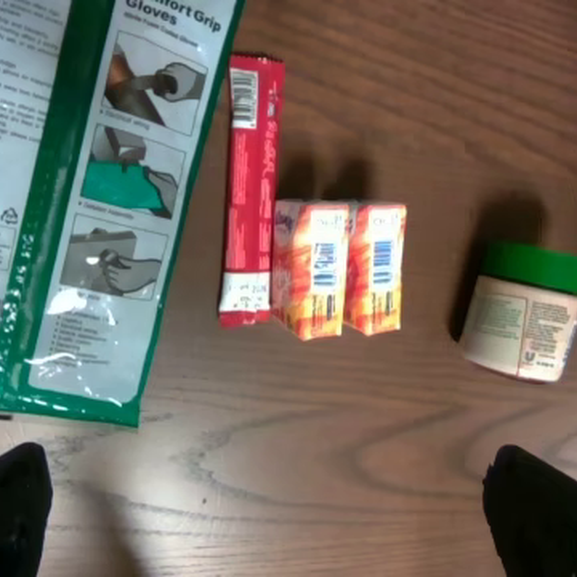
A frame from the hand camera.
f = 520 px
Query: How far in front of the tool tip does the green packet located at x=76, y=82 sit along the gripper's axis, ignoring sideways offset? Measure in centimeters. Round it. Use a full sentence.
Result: To be level with the green packet located at x=76, y=82, the gripper must still advance 21 cm.
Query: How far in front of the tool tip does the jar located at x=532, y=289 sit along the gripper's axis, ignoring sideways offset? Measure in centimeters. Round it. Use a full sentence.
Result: To be level with the jar located at x=532, y=289, the gripper must still advance 22 cm.
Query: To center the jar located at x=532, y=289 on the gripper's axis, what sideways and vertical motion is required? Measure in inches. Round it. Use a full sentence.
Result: In gripper coordinates, pointing the fingers straight at the jar located at x=532, y=289 calls for a shift of 7 in to the right and 3 in down.
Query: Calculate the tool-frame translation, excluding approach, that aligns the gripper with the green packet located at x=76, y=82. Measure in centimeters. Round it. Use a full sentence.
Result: In the tool frame, pointing the fingers straight at the green packet located at x=76, y=82 calls for a shift of 9 cm to the left and 5 cm up.
